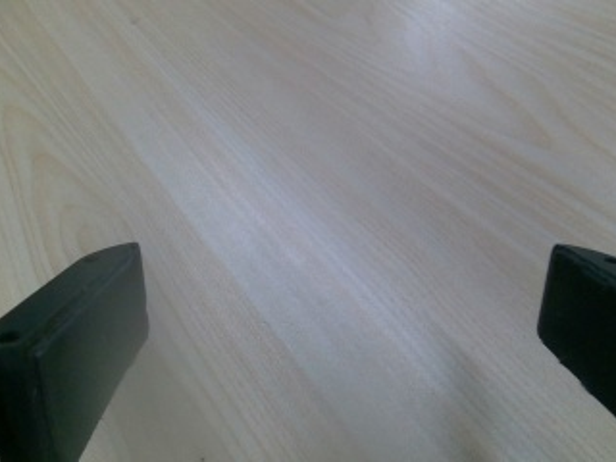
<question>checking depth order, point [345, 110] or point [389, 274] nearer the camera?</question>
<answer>Point [389, 274]</answer>
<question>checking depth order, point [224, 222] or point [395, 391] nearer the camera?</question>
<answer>Point [395, 391]</answer>
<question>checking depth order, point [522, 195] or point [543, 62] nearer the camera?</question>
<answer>Point [522, 195]</answer>
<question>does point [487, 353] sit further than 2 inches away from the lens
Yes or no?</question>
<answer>Yes</answer>
